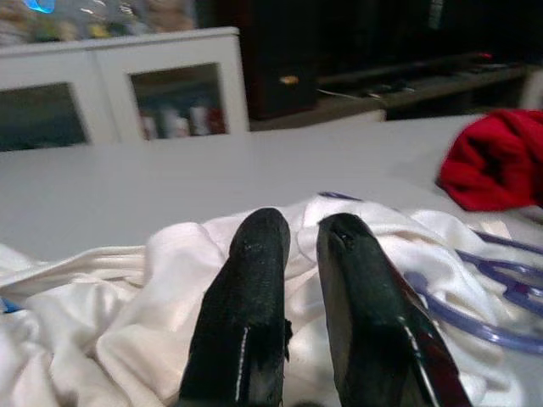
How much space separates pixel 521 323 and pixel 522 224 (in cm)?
15.5

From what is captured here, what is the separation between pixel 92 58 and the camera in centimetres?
85.7

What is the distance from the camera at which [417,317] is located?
0.061m

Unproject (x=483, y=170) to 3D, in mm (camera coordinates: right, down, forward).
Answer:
(207, -32, 339)

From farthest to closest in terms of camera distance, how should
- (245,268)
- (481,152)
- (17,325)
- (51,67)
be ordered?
(51,67), (481,152), (17,325), (245,268)

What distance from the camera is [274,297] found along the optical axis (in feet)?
0.210

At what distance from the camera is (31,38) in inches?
40.62

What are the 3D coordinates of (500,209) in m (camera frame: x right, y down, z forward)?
(0.212, 0.008, 0.321)

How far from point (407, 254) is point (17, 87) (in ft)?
3.284

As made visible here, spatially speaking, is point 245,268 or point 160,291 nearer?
point 245,268

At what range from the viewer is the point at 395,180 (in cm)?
40.1

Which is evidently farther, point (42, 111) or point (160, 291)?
point (42, 111)

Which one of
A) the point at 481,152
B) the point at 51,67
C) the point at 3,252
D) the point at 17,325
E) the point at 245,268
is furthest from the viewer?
the point at 51,67

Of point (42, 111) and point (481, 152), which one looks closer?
point (481, 152)

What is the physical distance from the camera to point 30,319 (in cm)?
14.6

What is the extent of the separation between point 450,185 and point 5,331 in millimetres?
372

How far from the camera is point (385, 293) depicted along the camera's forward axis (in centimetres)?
6.3

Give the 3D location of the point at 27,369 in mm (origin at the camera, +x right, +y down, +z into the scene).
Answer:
(-87, 59, 120)

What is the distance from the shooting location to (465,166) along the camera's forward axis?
35.1 centimetres

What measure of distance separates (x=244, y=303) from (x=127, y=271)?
0.547 feet

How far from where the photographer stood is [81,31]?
3.535 ft

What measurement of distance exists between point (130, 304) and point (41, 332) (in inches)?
1.52
